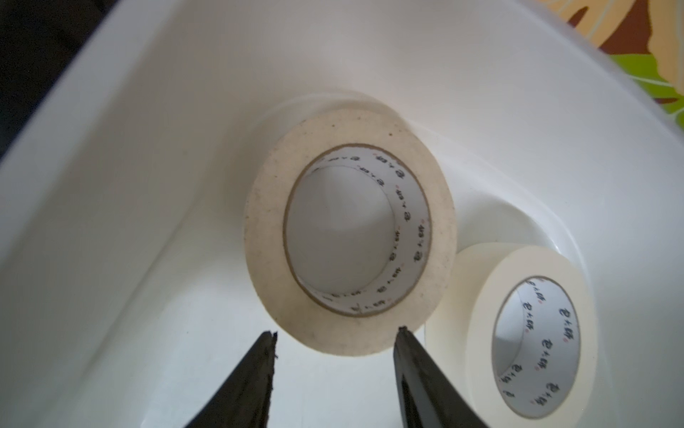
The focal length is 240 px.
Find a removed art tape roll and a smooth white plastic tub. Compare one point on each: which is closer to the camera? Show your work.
Removed art tape roll: pixel (540, 323), depth ≈ 18.4 cm
Smooth white plastic tub: pixel (595, 183), depth ≈ 15.0 cm
Comparison: 15.0 < 18.4
Closer: smooth white plastic tub
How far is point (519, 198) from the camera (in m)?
0.183
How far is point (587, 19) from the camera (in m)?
0.187
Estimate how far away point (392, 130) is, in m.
0.131
